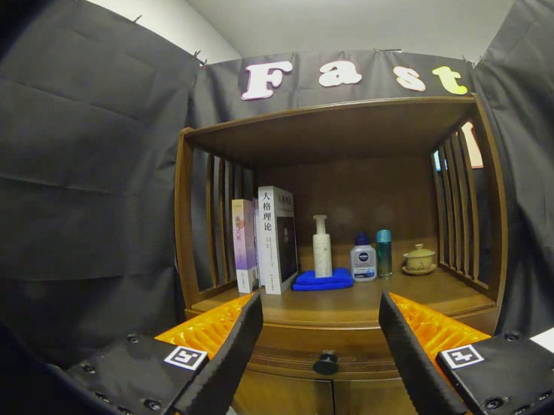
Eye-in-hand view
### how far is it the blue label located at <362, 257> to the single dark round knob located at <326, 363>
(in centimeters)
around 30.6 cm

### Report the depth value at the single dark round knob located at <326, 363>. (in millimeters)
around 287 mm

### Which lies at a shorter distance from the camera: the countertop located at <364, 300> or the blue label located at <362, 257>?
the countertop

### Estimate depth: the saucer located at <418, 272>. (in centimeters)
around 49.0 cm

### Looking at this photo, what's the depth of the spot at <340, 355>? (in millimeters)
around 311 mm

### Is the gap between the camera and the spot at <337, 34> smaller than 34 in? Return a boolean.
false

